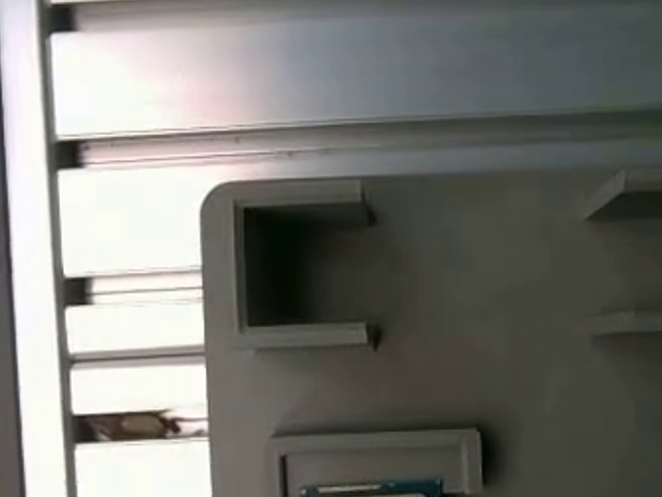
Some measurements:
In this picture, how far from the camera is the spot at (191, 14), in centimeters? 24.3 cm
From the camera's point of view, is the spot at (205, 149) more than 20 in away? No
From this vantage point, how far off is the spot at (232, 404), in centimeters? 22.0 cm
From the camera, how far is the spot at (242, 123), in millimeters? 236 mm
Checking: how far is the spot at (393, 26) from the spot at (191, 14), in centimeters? 5.9 cm
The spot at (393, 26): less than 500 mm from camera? Yes
